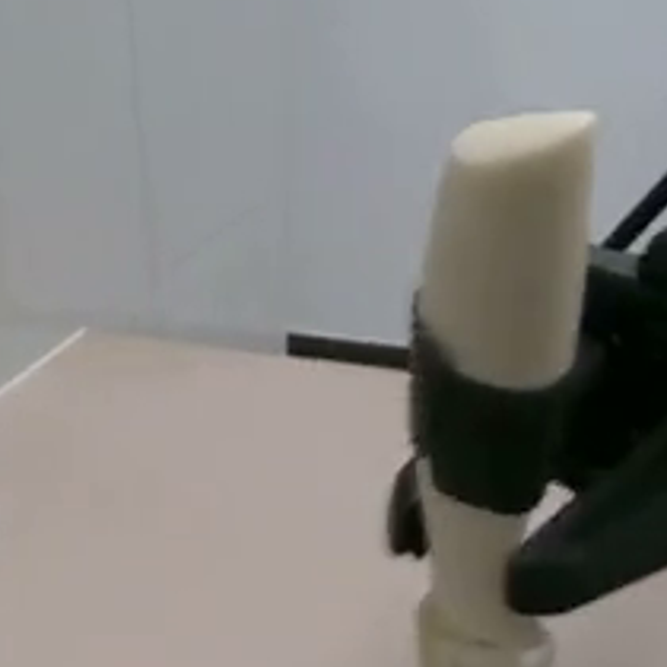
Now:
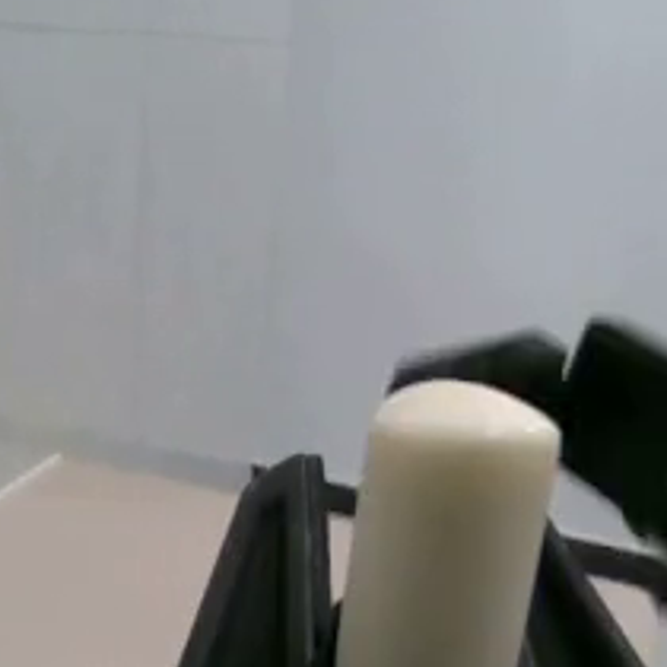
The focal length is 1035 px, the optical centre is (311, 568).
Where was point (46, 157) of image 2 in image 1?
[26, 21]
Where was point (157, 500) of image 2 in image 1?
[181, 368]
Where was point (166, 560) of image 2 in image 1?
[193, 425]
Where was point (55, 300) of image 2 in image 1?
[56, 173]
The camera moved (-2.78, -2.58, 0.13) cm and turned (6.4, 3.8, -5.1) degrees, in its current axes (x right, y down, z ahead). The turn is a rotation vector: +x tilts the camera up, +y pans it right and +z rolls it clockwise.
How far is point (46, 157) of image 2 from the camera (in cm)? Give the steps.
Match in image 1: (26, 21)
Lens distortion: too large to triangulate
Depth ≈ 81.4 cm
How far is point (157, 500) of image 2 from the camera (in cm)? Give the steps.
Match in image 1: (181, 368)
Lens distortion: small
Corrected for the turn = (181, 368) rotated by (-6.4, -3.8, 5.1) degrees = (126, 471)
Parallax in x = 126 - 157 = -31 px
Pixels from centre = 126 - 311 = -185 px
Depth = (focal length · move right - pixels from centre · move ahead) / parallax = (1035 · (-2.78) - (-185) · 0.13) / (-31) = (-2877.3 - (-24.05)) / (-31) = -2853.25 / (-31) = 92.0 cm
